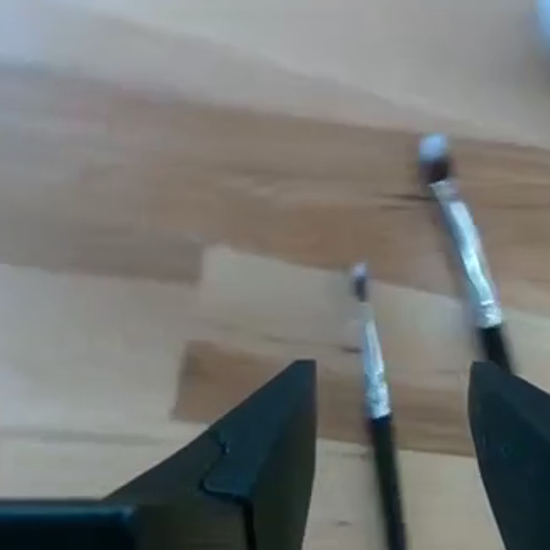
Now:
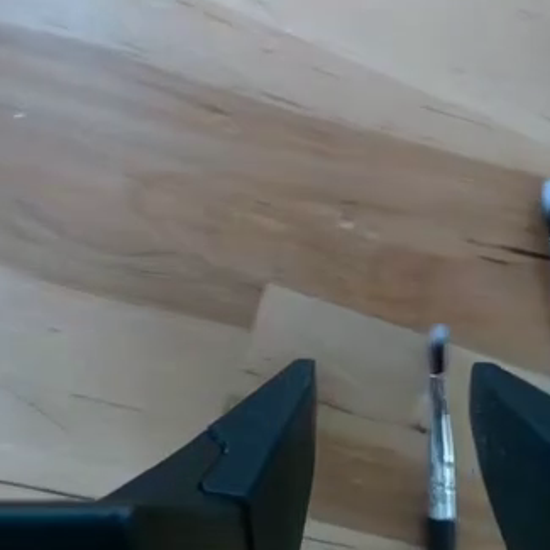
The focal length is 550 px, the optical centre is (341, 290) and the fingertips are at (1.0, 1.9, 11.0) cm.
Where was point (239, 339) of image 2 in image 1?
[189, 294]
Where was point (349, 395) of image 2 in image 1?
[287, 327]
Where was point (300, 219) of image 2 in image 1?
[225, 190]
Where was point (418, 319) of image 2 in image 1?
[334, 260]
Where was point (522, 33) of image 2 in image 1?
[378, 20]
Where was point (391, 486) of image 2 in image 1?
[334, 398]
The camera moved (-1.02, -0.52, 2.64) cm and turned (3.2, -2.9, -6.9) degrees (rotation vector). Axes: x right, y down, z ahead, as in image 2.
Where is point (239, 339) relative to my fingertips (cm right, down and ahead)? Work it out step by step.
Match in image 1: (189, 294)
Lens distortion: small
With the camera's turn undone = (189, 294) rotated by (-3.2, 2.9, 6.9) degrees = (217, 308)
Disparity in y = 308 - 339 = -31 px
Pixels from centre = 308 - 290 = 18 px
Depth = (focal length · move down - pixels from centre · move ahead) / disparity = (550 · (-0.52) - 18 · 2.64) / (-31) = (-286 - 47.52) / (-31) = -333.52 / (-31) = 10.8 cm
Right of the camera = (x - centre x) · depth / focal length = (239 - 341) · 10.8 / 550 = -2.0 cm
Down from the camera = (y - centre y) · depth / focal length = (339 - 290) · 10.8 / 550 = 1.0 cm
Offset = (right, down, depth) - fingertips = (-2.0, 1.0, 10.8) - (1.0, 1.9, 11.0) = (-3.0, -0.9, -0.2) cm
Is that point where the fingertips would close? maybe
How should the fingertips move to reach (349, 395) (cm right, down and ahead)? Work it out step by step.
Match in image 1: (287, 327)
Lens distortion: small
With the camera's turn undone = (287, 327) rotated by (-3.2, 2.9, 6.9) degrees = (309, 353)
Disparity in y = 353 - 395 = -42 px
Pixels from centre = 353 - 290 = 63 px
Depth = (focal length · move down - pixels from centre · move ahead) / disparity = (550 · (-0.52) - 63 · 2.64) / (-42) = (-286 - 166.32) / (-42) = -452.32 / (-42) = 10.8 cm
Right of the camera = (x - centre x) · depth / focal length = (349 - 341) · 10.8 / 550 = 0.2 cm
Down from the camera = (y - centre y) · depth / focal length = (395 - 290) · 10.8 / 550 = 2.1 cm
Offset = (right, down, depth) - fingertips = (0.2, 2.1, 10.8) - (1.0, 1.9, 11.0) = (-0.8, 0.2, -0.2) cm
Is that point where the fingertips would close? yes
